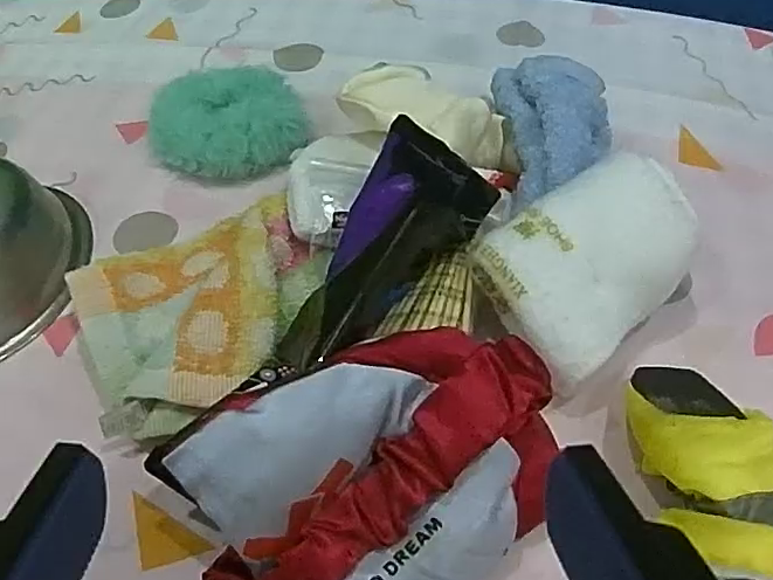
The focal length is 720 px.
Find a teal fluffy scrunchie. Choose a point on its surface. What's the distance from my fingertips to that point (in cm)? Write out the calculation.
Where the fingertips would meet: at (328, 452), depth ≈ 12.9 cm
Teal fluffy scrunchie: at (225, 121), depth ≈ 34.7 cm
Forward = object depth - fingertip depth = 34.7 - 12.9 = 21.8 cm
Right of the fingertips ≈ -4.9 cm
Down from the fingertips ≈ -10.2 cm
Total distance = √(forward² + right² + down²) = √(21.8² + (-4.9)² + (-10.2)²) = 24.6 cm
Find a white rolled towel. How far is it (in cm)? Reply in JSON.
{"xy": [593, 267], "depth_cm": 23.6}
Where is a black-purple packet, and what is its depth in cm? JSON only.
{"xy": [394, 232], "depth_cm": 23.9}
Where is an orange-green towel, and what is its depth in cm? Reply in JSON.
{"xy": [195, 313], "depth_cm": 25.3}
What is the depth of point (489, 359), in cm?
19.4
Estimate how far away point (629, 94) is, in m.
0.378
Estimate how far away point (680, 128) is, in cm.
35.5
